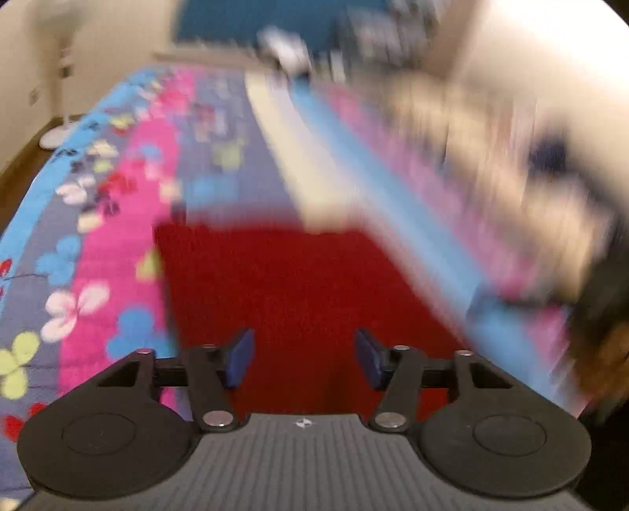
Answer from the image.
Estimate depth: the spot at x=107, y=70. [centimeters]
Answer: 122.0 centimeters from the camera.
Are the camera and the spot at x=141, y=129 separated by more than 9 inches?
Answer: yes
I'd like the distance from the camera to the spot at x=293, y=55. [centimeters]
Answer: Looks like 162.3 centimeters.
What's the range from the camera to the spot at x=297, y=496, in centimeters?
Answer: 3.8 centimeters, roughly.
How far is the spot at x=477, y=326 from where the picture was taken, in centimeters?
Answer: Maybe 38.0 centimeters.
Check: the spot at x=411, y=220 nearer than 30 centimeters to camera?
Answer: no
